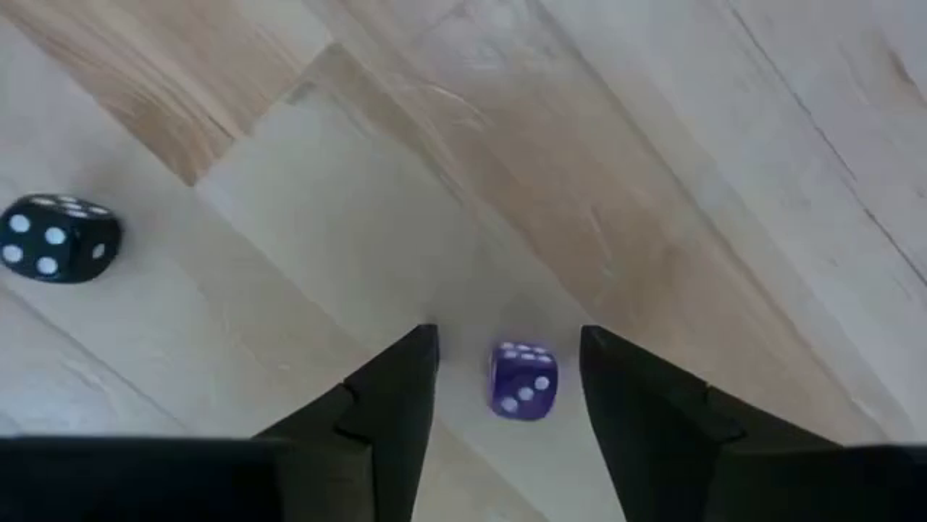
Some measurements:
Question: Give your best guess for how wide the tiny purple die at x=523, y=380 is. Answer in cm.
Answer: 1.5 cm

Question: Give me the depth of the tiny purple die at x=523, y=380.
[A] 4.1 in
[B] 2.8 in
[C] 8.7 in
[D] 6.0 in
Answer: [A]

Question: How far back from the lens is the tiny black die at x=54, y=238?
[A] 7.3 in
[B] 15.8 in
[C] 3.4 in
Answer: [C]

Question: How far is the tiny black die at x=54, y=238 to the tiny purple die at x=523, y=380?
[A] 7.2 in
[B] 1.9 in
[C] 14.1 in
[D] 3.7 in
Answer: [D]

